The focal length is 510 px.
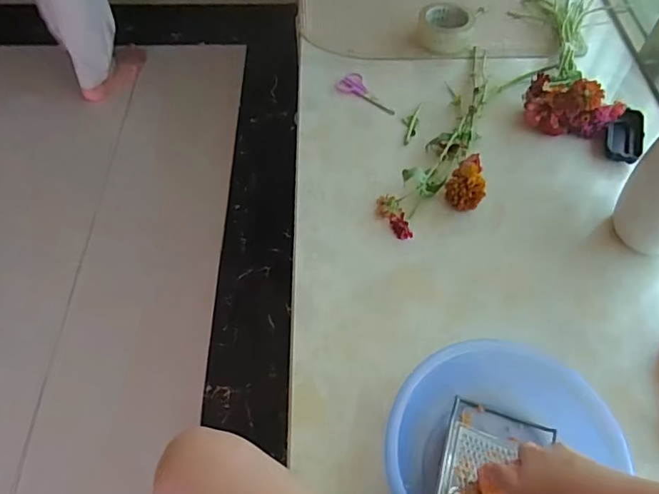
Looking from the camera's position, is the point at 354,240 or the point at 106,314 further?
the point at 106,314

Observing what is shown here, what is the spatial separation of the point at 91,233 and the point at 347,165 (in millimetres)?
792

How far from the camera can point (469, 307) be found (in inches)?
25.37

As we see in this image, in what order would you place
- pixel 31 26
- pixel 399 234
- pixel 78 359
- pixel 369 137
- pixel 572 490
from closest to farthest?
pixel 572 490 < pixel 399 234 < pixel 369 137 < pixel 78 359 < pixel 31 26

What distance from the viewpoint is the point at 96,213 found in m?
1.29

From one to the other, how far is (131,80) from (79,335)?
0.77 meters

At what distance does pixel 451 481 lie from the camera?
48.1cm

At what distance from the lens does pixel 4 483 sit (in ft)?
3.40

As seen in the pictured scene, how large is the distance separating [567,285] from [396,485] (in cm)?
36.3

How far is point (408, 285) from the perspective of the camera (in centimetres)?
67.0

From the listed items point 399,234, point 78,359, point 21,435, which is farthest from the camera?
point 78,359

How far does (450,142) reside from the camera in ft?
2.45

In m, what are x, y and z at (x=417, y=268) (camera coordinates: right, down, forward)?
(0.119, 0.028, 0.685)

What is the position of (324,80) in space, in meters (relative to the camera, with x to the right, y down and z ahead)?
(-0.008, -0.282, 0.859)

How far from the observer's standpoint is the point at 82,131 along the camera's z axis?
1.38 m

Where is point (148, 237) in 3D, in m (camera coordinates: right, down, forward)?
(-0.487, -0.026, 1.383)

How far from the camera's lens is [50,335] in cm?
115.2

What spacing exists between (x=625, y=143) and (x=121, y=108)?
1.30 metres

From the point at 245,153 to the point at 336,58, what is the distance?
556 millimetres

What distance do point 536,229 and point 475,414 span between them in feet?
0.94

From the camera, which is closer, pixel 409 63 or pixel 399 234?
pixel 399 234

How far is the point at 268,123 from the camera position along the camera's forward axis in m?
1.38
